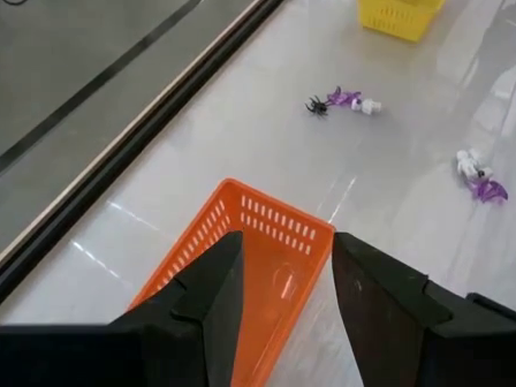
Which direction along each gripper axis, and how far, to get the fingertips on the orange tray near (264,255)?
0.3cm left, 12.6cm down and 20.7cm forward

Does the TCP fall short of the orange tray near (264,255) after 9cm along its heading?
yes

